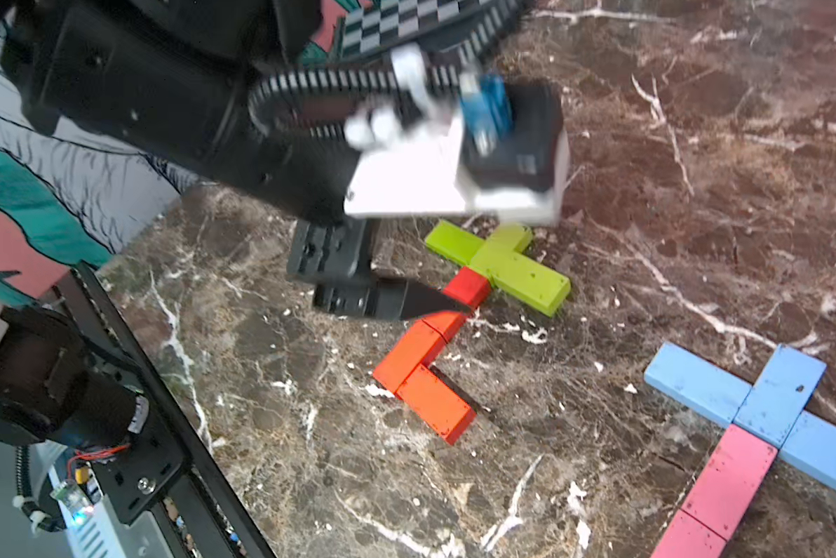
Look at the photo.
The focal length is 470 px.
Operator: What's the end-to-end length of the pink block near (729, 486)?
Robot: 6.0 cm.
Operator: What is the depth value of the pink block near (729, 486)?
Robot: 28.0 cm.
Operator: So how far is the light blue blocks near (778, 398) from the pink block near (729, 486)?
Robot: 6.3 cm.
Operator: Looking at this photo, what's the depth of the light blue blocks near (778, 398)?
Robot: 29.6 cm.
